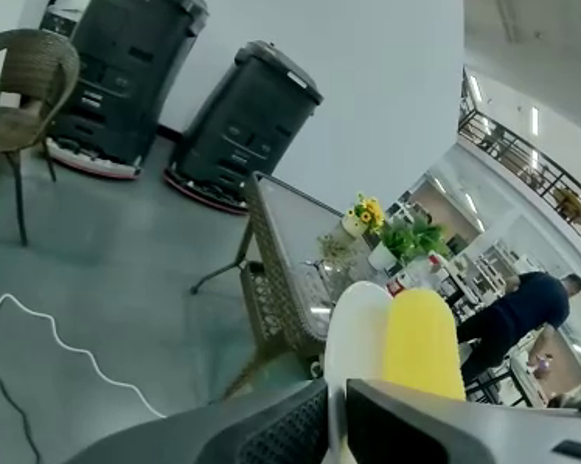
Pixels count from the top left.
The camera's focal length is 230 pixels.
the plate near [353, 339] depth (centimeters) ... 10.9
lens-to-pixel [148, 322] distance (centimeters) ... 84.7
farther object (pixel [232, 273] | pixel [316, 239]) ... pixel [232, 273]
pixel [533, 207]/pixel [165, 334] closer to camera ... pixel [165, 334]
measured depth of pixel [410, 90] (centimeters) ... 233.4
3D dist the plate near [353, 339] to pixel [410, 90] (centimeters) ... 310.0
